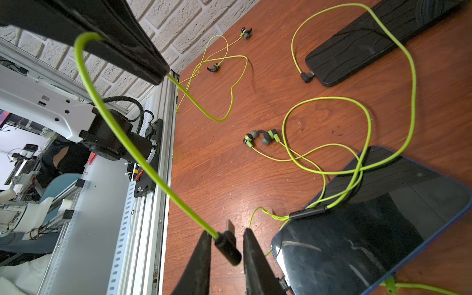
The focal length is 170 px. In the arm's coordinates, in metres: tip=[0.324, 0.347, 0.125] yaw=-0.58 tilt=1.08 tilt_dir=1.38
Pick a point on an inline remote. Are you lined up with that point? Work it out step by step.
Inline remote: pixel (309, 212)
Where the gripper would land if lowered vertically: (287, 240)
Gap right in the picture ≈ 0.027 m
Gap up in the picture ≈ 0.023 m
Picture right, in the arm's axes = (cos(yaw), sin(yaw)) = (cos(-0.58), sin(-0.58)) = (0.836, -0.548)
Picture up, in the arm's axes = (-sin(yaw), cos(yaw)) = (0.548, 0.836)
Move = gap right × picture right + gap up × picture up = 0.027 × (0.836, -0.548) + 0.023 × (0.548, 0.836) = (0.035, 0.004) m
New position = tip + move = (0.324, 0.347) + (0.035, 0.004) = (0.359, 0.351) m
Length of the move = √(0.035² + 0.004²) = 0.035 m
Lined up (within 0.02 m)? 0.035 ≥ 0.02, so no
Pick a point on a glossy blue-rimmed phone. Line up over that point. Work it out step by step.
Glossy blue-rimmed phone: pixel (383, 243)
Where the gripper would land if lowered vertically: (287, 240)
Gap right in the picture ≈ 0.073 m
Gap up in the picture ≈ -0.001 m
Picture right, in the arm's axes = (cos(yaw), sin(yaw)) = (cos(-0.58), sin(-0.58)) = (0.836, -0.548)
Picture up, in the arm's axes = (-sin(yaw), cos(yaw)) = (0.548, 0.836)
Move = gap right × picture right + gap up × picture up = 0.073 × (0.836, -0.548) + (-0.001) × (0.548, 0.836) = (0.060, -0.041) m
New position = tip + move = (0.324, 0.347) + (0.060, -0.041) = (0.384, 0.306) m
Length of the move = √(0.060² + (-0.041)²) = 0.073 m
Lined up already (within 0.02 m)? 0.073 ≥ 0.02, so no
